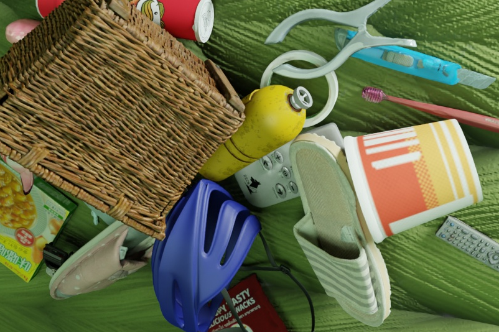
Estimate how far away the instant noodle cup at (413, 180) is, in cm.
63.8
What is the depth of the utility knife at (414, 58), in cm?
64.5
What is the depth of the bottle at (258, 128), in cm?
67.5
